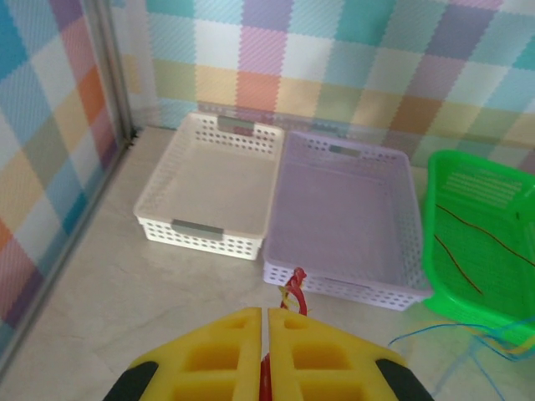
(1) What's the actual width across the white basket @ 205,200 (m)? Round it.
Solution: 0.23
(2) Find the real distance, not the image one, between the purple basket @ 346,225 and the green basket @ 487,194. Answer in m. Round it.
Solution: 0.34
